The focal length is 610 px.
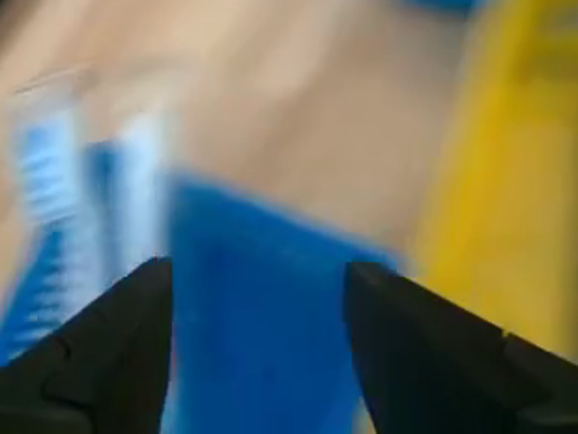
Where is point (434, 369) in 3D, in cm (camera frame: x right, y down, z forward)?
(1.7, 1.8, 7.6)

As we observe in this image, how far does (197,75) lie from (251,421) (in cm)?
14.0

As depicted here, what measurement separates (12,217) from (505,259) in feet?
0.64

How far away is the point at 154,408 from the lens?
90 millimetres

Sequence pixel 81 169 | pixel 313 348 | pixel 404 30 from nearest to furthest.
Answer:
pixel 81 169, pixel 313 348, pixel 404 30

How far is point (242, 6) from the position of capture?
25.7cm

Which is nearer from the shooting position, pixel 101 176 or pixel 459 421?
pixel 459 421

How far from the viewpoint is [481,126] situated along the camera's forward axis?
0.590ft

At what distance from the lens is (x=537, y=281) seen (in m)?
0.22

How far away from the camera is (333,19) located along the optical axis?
25.1 cm

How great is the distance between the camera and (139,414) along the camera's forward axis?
0.08 meters

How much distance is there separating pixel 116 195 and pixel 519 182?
140 mm

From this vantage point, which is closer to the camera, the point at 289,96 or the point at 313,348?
the point at 313,348

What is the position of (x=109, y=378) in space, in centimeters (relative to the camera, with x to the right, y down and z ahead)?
(-2.0, 1.8, 6.5)

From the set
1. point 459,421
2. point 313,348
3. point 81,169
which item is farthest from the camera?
point 313,348

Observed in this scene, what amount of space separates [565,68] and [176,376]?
0.563 feet

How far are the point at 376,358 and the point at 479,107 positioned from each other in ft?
0.36

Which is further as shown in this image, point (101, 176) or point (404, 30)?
point (404, 30)

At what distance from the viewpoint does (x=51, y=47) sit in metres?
0.26

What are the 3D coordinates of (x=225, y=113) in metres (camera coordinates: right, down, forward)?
(-0.027, -0.043, 0.248)

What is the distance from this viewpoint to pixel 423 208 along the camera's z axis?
23.2 cm

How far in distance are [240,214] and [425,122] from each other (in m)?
0.09

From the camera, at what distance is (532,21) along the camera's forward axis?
203 mm
